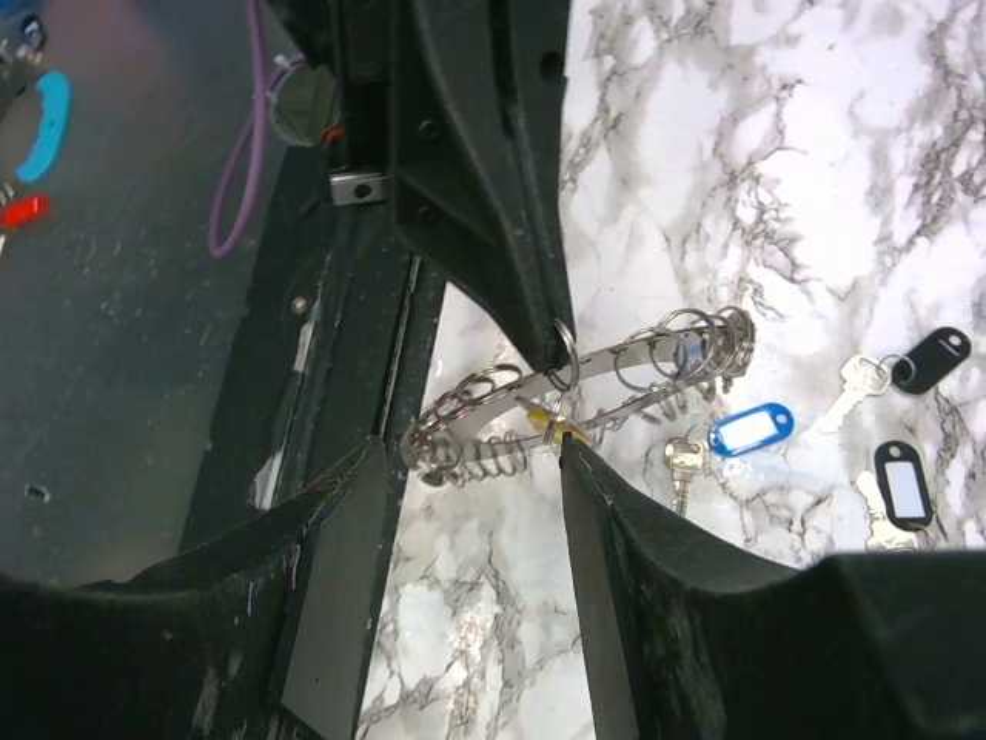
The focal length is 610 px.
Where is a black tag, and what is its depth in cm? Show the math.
Position in the image: (918, 370)
Opposite edges: (918, 346), (944, 376)
Apparent span = sqrt((944 - 918)^2 + (376 - 346)^2) = 40 px
True span: about 2.1 cm
Distance from the camera = focal length * true span / apparent span = 610 * 2.1 / 40 = 32.0 cm
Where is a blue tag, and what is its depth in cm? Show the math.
Position in the image: (764, 424)
Opposite edges: (709, 443), (792, 415)
Apparent span = sqrt((792 - 709)^2 + (443 - 415)^2) = 88 px
True span: about 5.0 cm
Distance from the camera = focal length * true span / apparent span = 610 * 5.0 / 88 = 34.7 cm
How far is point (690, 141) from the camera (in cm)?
40.9
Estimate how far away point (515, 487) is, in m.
0.372
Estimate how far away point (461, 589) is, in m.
0.362
